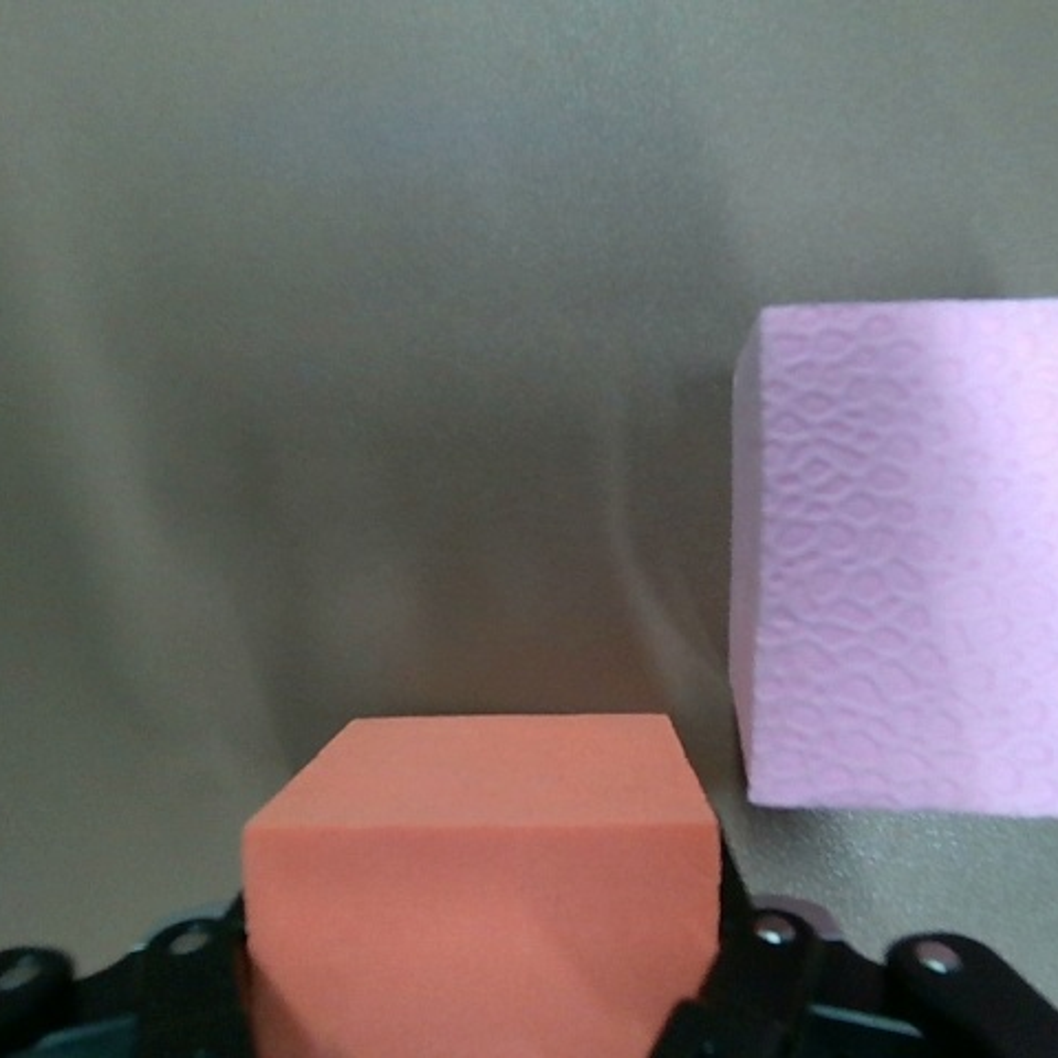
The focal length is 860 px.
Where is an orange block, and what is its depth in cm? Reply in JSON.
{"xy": [477, 887], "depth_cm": 10.7}
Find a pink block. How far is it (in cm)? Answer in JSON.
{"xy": [995, 616], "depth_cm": 9.5}
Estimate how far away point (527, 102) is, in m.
0.158
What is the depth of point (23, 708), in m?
0.175
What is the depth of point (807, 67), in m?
0.152
